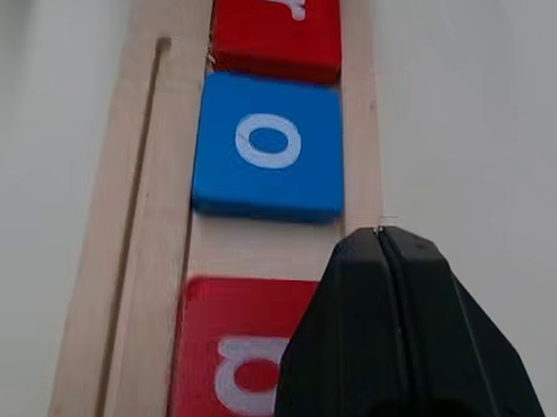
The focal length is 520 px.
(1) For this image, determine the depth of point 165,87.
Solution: 4 inches
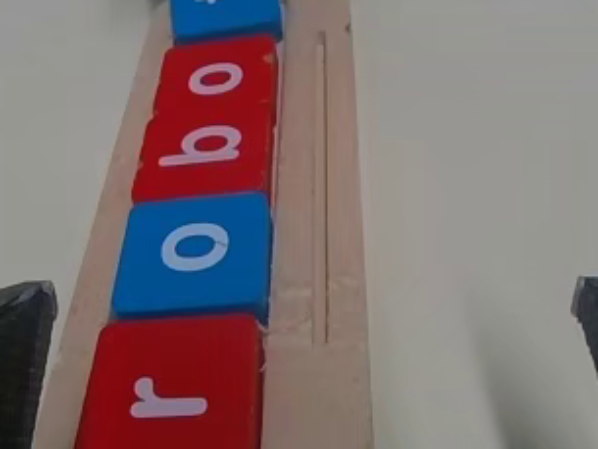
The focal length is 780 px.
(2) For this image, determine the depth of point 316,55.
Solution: 8 inches
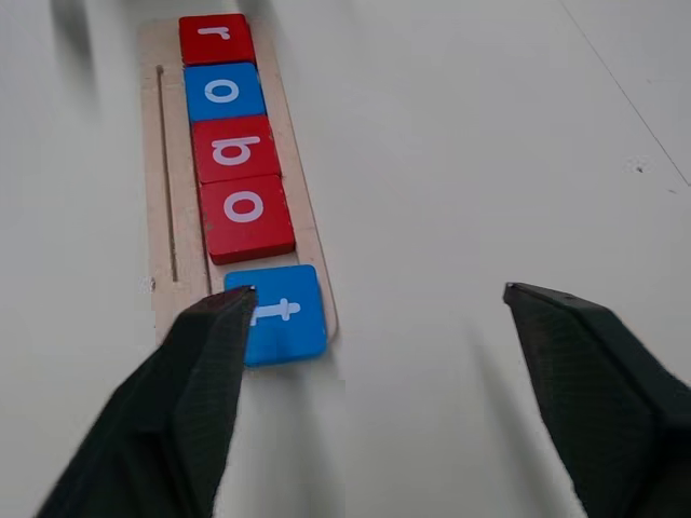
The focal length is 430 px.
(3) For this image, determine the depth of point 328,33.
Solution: 8 inches
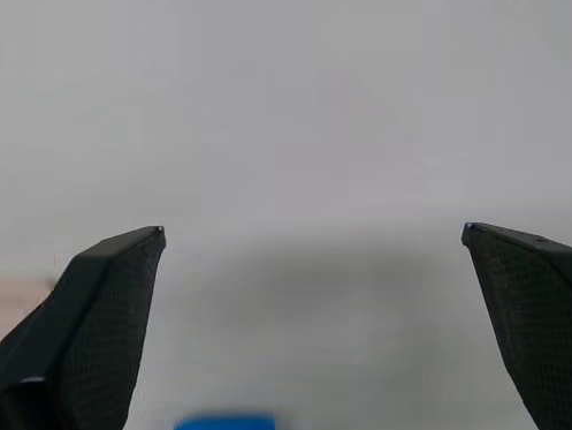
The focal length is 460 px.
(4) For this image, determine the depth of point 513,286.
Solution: 3 inches
